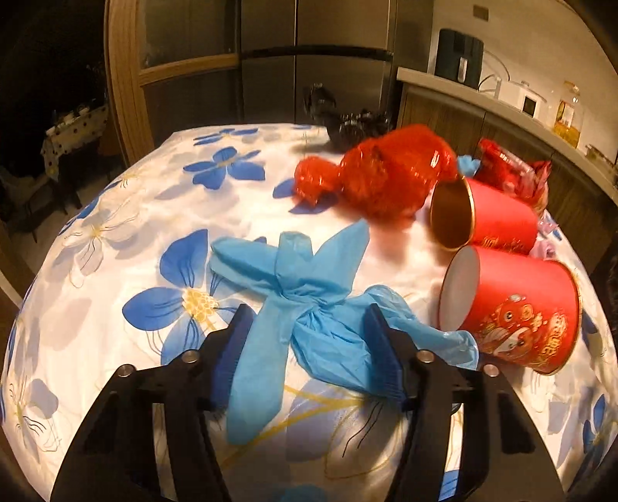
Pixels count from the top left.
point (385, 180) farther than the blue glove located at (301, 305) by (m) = 0.038
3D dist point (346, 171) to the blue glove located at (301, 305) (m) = 0.105
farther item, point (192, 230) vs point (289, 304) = point (192, 230)
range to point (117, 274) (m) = 0.122
